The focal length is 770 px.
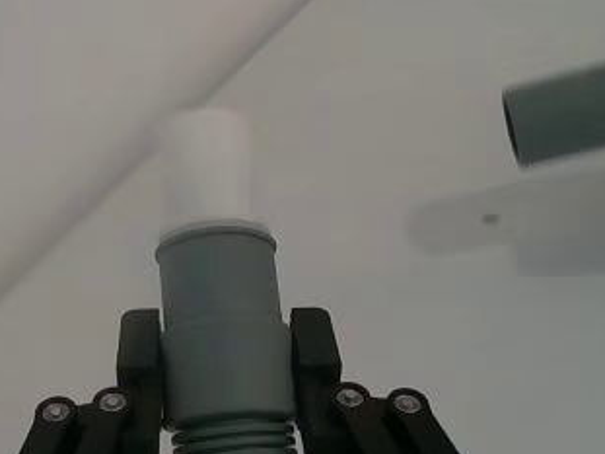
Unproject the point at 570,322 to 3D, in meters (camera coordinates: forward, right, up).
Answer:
(0.315, 0.105, -0.038)

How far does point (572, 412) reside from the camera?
11.41 inches

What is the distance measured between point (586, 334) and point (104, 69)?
28.6 cm

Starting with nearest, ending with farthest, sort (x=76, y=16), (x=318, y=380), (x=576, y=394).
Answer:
(x=318, y=380), (x=576, y=394), (x=76, y=16)

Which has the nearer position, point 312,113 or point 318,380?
point 318,380

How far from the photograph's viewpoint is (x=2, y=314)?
32.9cm

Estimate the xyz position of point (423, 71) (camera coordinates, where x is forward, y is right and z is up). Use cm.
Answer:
(43.1, 6.5, 8.5)

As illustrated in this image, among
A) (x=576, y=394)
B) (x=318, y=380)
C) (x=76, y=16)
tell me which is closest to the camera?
(x=318, y=380)

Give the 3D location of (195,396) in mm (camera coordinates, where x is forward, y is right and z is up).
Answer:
(148, -21, -33)

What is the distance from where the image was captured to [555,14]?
0.46 m

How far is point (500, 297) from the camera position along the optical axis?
32.4 centimetres

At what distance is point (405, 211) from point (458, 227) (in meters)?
0.02

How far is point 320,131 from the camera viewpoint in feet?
1.31

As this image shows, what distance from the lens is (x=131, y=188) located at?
0.38 m

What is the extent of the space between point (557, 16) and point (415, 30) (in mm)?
80

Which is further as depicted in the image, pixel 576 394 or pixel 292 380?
pixel 576 394

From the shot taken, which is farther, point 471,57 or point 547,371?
point 471,57

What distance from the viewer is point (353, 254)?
13.43 inches

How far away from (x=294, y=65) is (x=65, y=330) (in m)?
0.20

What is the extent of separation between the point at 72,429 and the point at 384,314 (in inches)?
7.62

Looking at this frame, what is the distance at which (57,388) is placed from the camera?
305 mm

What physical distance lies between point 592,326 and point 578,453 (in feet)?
0.18

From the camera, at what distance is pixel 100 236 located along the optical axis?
36.1 centimetres
